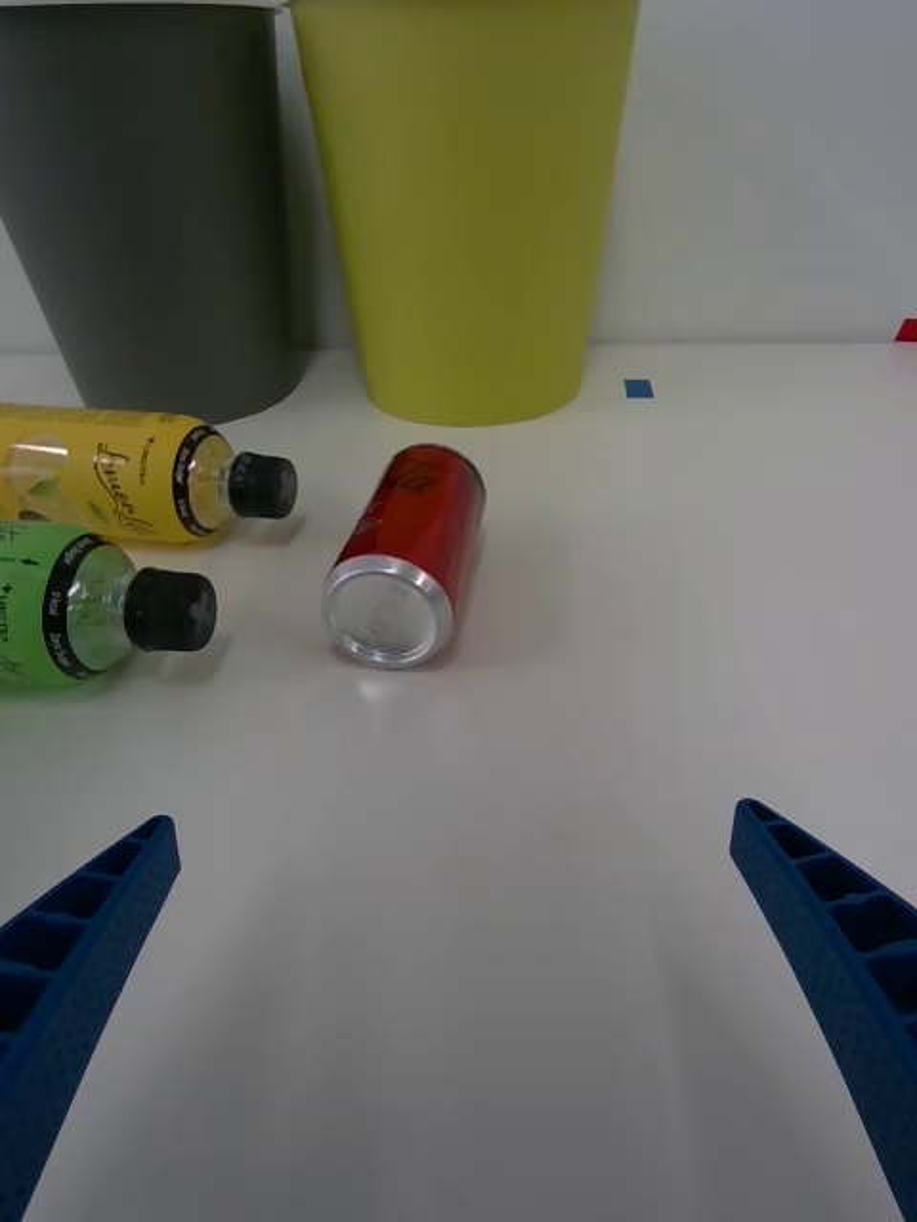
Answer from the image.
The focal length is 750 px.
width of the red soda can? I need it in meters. about 0.05m
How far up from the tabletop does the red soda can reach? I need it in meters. about 0.05m
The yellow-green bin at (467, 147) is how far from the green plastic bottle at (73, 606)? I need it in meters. about 0.31m
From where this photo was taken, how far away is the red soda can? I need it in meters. about 0.28m
